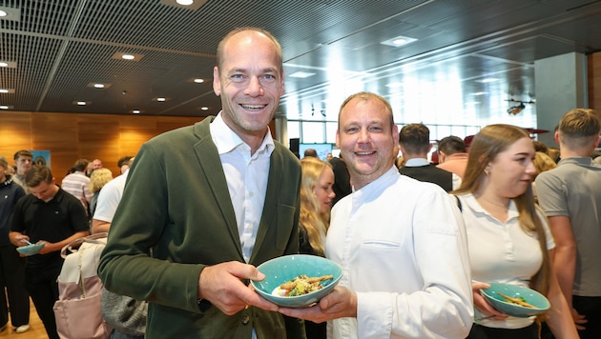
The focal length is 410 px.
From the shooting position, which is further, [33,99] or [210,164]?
[33,99]

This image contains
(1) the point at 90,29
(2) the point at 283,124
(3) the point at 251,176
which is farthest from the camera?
(2) the point at 283,124

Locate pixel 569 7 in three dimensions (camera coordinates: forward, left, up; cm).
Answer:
(446, -293, 177)

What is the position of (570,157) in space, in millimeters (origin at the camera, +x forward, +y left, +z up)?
(2480, -1635, 72)

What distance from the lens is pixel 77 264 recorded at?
2467 millimetres

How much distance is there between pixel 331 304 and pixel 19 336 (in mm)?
4758

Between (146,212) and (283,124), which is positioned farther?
(283,124)

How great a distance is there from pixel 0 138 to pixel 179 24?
7860mm

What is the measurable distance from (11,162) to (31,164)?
526cm

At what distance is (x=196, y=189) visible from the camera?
1.17 m

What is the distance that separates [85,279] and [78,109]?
8836 millimetres

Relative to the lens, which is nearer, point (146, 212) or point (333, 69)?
point (146, 212)

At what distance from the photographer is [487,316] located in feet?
5.29

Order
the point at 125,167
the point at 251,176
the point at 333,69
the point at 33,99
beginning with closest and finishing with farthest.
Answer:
the point at 251,176
the point at 125,167
the point at 333,69
the point at 33,99

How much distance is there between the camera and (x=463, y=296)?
3.63ft

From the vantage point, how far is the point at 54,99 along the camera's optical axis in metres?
8.49

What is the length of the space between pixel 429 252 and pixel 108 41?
4.76 m

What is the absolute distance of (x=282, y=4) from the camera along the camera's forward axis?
3.89m

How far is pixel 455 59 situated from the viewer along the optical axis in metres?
6.48

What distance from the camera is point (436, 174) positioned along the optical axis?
3.29 metres

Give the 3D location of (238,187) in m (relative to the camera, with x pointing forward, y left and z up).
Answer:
(1.30, 0.20, -0.06)

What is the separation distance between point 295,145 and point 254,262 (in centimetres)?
469

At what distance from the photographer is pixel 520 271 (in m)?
1.72
